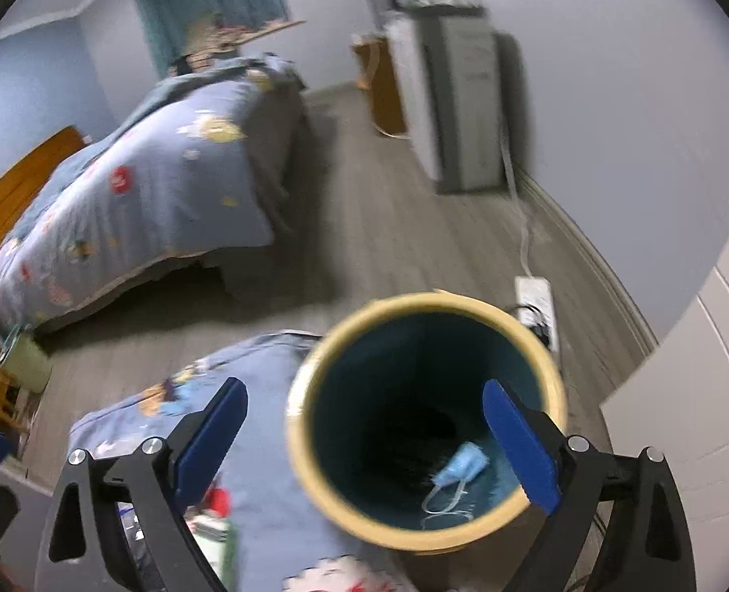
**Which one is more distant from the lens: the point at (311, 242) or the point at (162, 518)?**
the point at (311, 242)

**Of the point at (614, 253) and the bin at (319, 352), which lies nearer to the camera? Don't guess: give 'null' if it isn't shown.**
the bin at (319, 352)

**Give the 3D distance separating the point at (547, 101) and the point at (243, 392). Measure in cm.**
83.0cm

